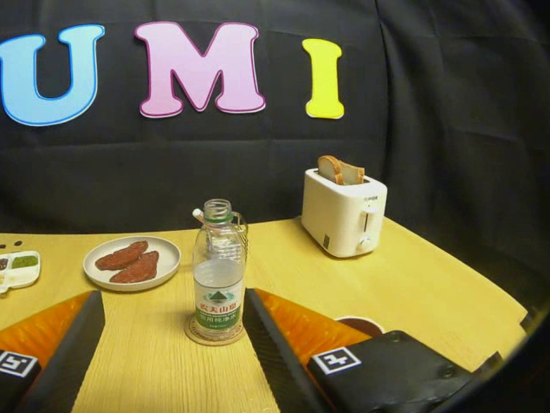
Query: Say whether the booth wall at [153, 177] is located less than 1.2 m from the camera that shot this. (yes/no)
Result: yes
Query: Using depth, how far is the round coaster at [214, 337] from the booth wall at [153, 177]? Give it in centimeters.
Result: My estimate is 49.6 cm.
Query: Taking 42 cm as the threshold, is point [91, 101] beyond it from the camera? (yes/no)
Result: yes
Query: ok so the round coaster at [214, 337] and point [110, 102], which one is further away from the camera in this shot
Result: I think point [110, 102].
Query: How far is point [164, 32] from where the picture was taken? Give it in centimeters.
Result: 55.4 cm from the camera.
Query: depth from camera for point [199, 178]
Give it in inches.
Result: Maybe 28.6 in.
